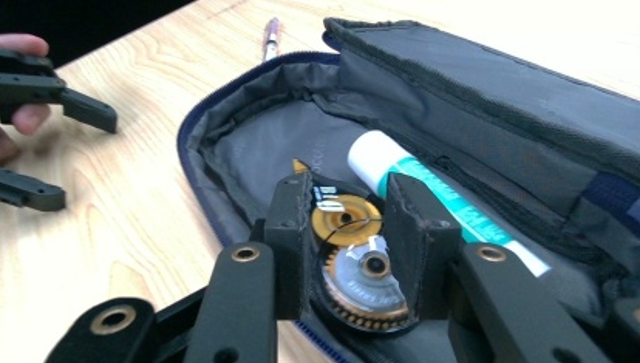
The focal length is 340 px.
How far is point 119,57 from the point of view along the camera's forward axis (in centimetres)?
37.5

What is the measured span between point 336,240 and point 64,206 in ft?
0.66

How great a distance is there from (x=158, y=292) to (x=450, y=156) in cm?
16.6

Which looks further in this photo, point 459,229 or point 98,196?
point 98,196

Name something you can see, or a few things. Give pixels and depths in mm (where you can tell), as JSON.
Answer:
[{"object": "thin pen", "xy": [269, 33], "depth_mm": 316}, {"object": "open dark pencil case", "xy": [475, 81], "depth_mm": 156}, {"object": "green label", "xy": [450, 198]}]

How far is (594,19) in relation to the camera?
24.9cm

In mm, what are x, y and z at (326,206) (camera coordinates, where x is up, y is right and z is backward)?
(-11, 3, -152)

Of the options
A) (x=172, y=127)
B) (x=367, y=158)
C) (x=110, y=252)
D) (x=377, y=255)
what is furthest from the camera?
(x=172, y=127)

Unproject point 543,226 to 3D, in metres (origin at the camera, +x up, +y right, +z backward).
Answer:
(-0.019, 0.096, -0.144)

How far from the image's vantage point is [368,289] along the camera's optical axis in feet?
0.36

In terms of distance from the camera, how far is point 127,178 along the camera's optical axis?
237 millimetres

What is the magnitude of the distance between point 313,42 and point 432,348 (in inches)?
10.82

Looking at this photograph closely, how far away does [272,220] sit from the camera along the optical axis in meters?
0.08

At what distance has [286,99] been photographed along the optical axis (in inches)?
9.32

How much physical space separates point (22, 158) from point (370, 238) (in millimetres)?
311

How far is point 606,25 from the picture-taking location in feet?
0.79

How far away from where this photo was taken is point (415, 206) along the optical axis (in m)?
0.08
